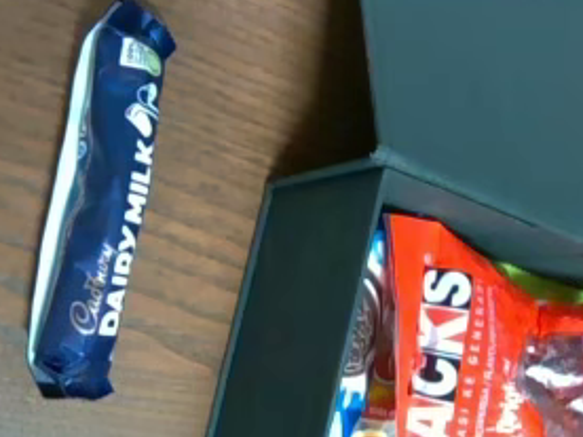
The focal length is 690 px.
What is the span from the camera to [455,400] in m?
0.276

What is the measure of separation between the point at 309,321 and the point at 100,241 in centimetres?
8.1

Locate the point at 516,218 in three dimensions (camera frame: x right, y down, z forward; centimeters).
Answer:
(8.5, 0.0, 27.1)

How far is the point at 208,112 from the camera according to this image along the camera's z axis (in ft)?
0.962

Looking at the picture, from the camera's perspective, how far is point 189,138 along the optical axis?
0.288 metres

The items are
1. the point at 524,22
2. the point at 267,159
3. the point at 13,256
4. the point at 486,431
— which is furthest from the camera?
the point at 524,22

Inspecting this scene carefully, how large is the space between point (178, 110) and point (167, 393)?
4.64 inches

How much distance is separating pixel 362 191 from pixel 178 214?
0.270ft

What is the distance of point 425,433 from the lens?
27.3cm

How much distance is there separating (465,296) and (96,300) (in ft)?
0.478

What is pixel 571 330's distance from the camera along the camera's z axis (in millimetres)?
316

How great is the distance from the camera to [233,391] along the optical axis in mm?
281

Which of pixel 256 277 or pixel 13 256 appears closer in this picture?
pixel 13 256

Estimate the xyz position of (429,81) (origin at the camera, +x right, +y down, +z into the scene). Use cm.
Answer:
(5.2, -5.3, 27.4)

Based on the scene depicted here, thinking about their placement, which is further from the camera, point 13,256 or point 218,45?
point 218,45

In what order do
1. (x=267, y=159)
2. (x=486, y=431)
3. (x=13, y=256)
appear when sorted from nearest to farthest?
(x=13, y=256) < (x=486, y=431) < (x=267, y=159)

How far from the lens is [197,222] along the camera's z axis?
0.946ft

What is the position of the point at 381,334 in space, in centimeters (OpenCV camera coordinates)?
(3.5, 4.6, 27.4)

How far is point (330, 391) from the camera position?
0.227m

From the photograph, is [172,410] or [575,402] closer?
[172,410]

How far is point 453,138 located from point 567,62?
0.125 meters

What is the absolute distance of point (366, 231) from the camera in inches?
9.29

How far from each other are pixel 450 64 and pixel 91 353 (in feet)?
0.597
